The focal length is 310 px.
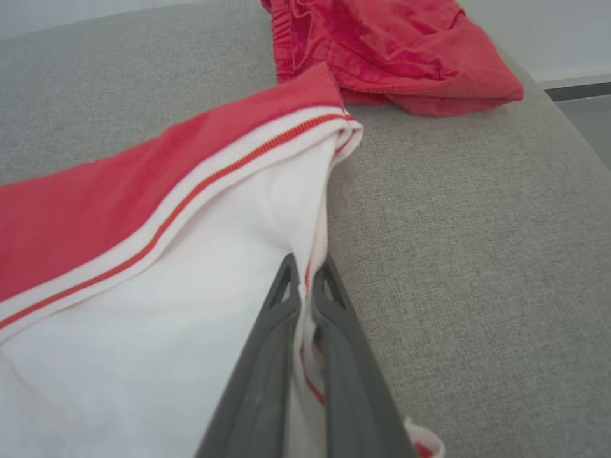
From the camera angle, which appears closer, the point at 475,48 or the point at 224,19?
the point at 475,48

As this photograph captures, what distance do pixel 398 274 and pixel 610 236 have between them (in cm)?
12.1

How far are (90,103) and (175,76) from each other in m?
0.063

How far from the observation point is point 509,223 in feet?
0.555

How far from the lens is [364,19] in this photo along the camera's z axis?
0.570 ft

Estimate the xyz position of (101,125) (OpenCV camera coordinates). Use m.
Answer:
(-0.137, -0.069, 0.218)

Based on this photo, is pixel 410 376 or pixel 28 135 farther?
pixel 28 135

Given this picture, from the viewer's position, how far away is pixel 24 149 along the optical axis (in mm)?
210

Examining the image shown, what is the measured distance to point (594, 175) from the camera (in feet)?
0.602

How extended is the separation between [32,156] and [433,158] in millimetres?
255

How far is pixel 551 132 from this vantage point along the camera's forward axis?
20.5 cm

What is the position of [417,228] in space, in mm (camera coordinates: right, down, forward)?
(61, -1, 169)

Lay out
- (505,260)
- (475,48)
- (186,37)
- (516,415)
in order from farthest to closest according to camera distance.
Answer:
(186,37), (475,48), (505,260), (516,415)

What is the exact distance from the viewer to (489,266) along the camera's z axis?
156 millimetres

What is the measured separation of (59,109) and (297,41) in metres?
0.180

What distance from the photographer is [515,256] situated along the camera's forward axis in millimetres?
159

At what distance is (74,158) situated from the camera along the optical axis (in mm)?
202
